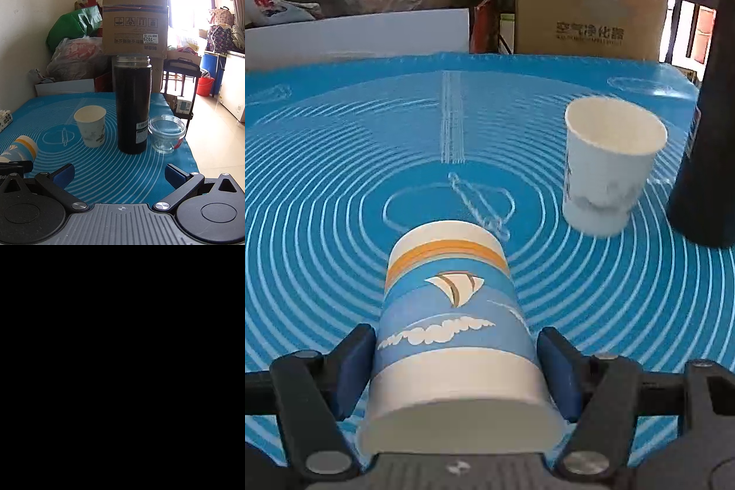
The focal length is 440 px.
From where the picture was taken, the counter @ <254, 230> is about 298 millimeters away.
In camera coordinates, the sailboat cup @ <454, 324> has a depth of 123 millimeters.
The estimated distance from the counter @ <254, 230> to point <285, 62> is 388 millimeters.
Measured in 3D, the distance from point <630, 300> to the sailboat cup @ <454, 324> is 171 millimeters.
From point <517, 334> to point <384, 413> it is 46 millimeters.
